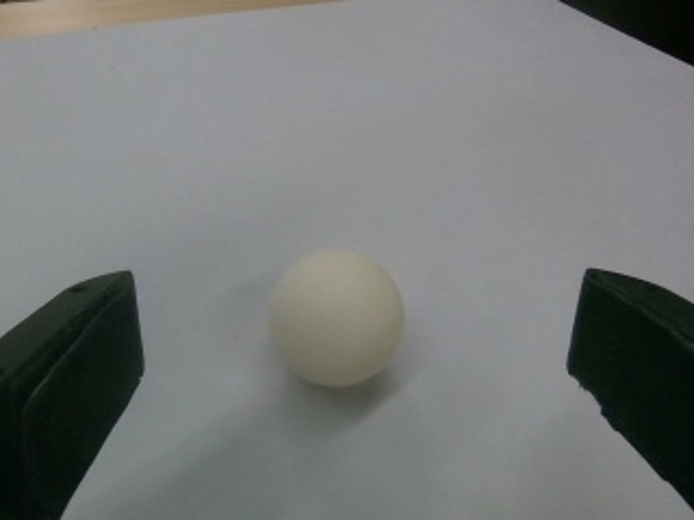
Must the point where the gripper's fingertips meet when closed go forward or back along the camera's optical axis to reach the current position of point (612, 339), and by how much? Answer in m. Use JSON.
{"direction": "back", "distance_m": 0.038}

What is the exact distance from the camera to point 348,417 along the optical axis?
0.142 meters

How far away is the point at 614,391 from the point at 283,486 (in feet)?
0.285

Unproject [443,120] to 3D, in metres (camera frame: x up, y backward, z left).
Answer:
(0.079, -0.270, -0.054)

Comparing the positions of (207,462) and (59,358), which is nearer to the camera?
(59,358)

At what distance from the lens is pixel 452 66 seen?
0.318 meters

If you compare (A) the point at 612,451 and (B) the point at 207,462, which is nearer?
(B) the point at 207,462

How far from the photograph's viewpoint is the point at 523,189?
240 millimetres

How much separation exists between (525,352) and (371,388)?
0.061 metres

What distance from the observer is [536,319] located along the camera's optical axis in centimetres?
18.4

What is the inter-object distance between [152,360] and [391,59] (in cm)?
24.9

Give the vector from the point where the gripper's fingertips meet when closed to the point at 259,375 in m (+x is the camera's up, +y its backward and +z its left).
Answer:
(-0.028, -0.031, 0.027)

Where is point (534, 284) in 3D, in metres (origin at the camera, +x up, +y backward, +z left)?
(-0.010, -0.197, -0.075)

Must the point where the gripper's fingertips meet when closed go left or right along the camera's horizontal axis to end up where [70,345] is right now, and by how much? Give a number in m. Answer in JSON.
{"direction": "left", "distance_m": 0.039}

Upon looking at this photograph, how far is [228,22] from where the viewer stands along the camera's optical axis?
0.986 ft

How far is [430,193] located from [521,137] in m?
0.086

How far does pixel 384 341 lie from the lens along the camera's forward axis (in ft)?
0.426

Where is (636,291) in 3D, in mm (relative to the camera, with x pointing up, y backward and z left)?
(-5, -76, -45)

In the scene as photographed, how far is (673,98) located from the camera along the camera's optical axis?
0.348m

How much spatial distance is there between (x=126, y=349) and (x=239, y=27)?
0.280m

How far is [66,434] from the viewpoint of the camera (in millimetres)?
63

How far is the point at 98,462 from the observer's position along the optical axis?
4.66 inches

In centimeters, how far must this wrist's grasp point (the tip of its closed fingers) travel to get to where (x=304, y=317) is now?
1.8

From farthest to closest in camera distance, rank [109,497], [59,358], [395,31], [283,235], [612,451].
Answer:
[395,31] > [283,235] > [612,451] > [109,497] > [59,358]

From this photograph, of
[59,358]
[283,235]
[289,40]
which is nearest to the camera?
[59,358]

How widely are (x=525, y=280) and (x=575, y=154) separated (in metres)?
0.114

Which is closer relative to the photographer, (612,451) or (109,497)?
(109,497)
